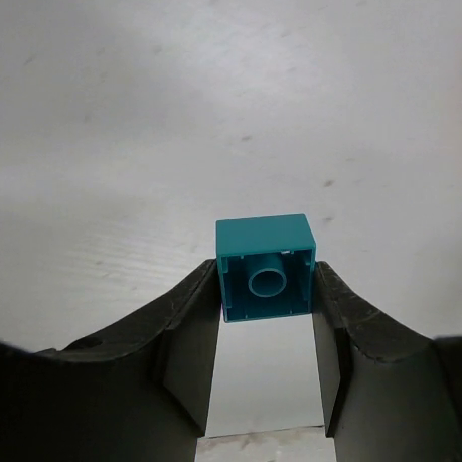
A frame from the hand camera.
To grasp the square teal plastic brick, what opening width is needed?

0.032m.

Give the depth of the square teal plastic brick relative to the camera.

0.127m.

